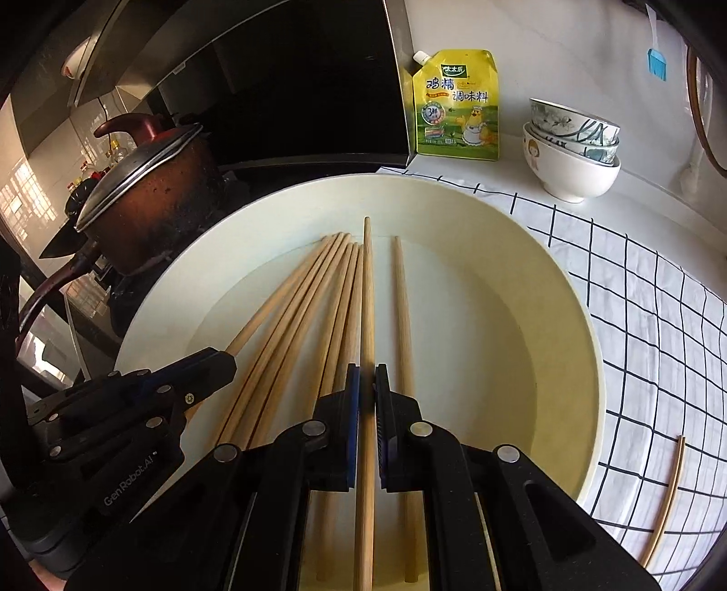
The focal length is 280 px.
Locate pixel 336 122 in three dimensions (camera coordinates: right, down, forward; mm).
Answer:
(-43, -281, 349)

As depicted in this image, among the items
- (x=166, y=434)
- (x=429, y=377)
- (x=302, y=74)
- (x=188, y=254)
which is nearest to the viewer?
(x=166, y=434)

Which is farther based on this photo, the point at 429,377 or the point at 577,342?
the point at 429,377

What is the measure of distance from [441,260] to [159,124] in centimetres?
38.6

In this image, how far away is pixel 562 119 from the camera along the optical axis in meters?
0.18

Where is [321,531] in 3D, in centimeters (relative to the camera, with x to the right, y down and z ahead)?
(-2.4, 11.8, 11.3)

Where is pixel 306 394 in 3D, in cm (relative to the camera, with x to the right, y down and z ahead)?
(-3.5, 5.1, 16.2)

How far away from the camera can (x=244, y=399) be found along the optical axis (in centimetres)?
16.1

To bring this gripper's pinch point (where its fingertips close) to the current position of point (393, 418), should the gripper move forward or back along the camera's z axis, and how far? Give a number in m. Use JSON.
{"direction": "back", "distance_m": 0.045}

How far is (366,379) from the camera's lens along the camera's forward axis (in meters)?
0.12

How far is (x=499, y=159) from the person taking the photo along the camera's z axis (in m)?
0.34

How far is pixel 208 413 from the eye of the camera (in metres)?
0.16

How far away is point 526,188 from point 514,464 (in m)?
0.34

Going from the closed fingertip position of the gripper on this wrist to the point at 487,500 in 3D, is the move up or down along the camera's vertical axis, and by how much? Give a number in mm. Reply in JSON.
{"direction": "down", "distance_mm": 17}

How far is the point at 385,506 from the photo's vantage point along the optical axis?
0.397 feet

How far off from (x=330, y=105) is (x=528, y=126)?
0.27 meters

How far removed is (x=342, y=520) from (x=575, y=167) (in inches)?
14.36

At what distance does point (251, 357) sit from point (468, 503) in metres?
0.17

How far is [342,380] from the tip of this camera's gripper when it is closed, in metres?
0.04

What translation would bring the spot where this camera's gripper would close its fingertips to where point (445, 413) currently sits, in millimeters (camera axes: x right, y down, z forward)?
(44, 22, 16)

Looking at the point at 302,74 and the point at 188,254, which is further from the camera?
the point at 302,74

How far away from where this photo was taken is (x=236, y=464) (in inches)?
2.37

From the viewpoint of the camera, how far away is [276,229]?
226 mm

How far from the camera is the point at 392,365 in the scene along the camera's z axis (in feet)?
0.55

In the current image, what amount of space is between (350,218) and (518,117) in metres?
0.31

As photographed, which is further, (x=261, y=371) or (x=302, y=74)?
(x=302, y=74)

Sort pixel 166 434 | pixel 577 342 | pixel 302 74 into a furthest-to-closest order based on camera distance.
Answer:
pixel 302 74
pixel 577 342
pixel 166 434
